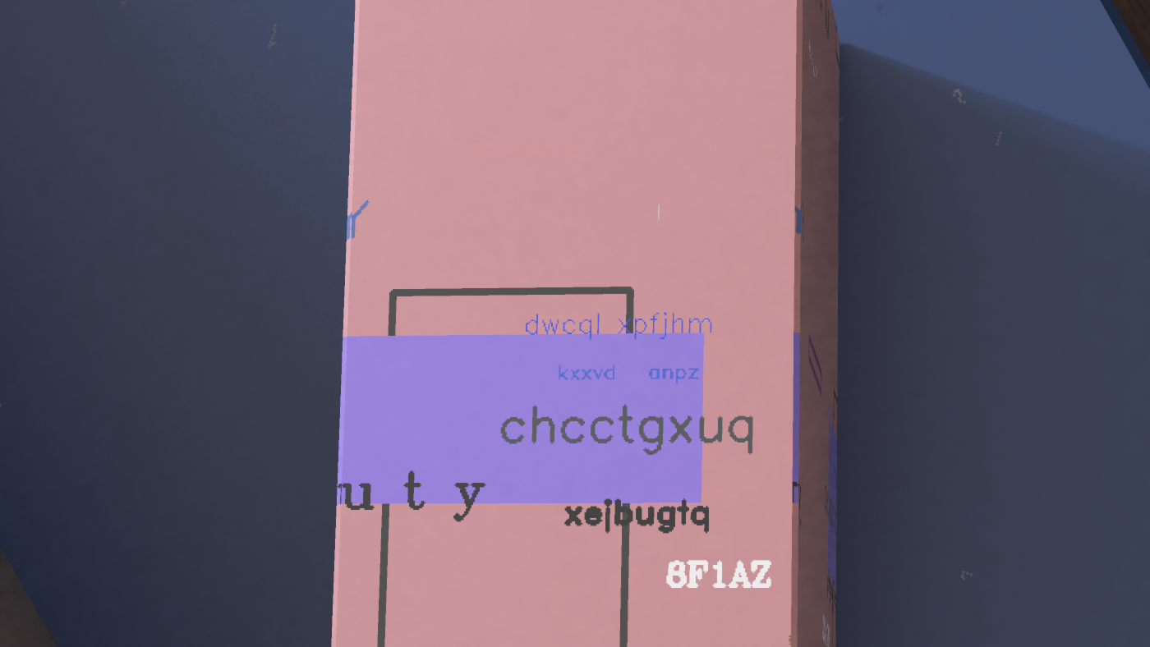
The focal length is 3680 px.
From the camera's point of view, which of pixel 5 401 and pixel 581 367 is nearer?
pixel 581 367

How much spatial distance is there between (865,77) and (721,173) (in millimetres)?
87

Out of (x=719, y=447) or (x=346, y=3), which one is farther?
(x=346, y=3)

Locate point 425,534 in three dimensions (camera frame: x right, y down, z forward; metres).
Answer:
(-0.021, 0.029, 0.513)

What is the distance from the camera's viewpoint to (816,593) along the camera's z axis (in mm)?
540

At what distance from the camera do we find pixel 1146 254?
58.7 cm

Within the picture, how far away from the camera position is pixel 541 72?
526mm

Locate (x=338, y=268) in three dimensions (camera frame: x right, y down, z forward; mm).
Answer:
(-39, -9, 605)

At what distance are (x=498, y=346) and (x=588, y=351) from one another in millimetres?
13

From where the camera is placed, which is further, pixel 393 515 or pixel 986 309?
pixel 986 309

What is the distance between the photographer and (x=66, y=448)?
604 mm

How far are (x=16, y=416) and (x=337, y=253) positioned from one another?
0.059 metres

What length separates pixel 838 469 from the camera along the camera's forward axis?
1.922ft

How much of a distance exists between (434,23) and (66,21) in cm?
11.3

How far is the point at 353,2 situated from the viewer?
0.615 metres

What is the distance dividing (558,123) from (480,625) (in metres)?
0.073

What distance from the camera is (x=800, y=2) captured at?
0.523 m

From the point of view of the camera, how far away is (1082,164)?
592 mm

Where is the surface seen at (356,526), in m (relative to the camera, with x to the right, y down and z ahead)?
(-0.030, 0.028, 0.514)

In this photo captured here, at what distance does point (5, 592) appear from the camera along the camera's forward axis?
1.910 ft
